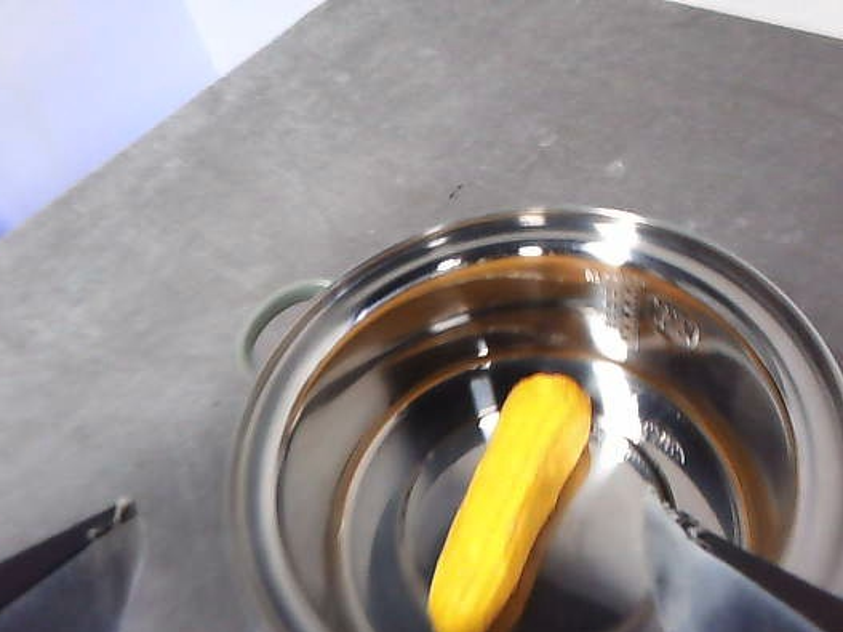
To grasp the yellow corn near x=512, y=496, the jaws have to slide right.
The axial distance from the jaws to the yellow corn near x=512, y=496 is 160 mm.
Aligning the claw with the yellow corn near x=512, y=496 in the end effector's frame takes 51 mm to the right and 88 mm down.
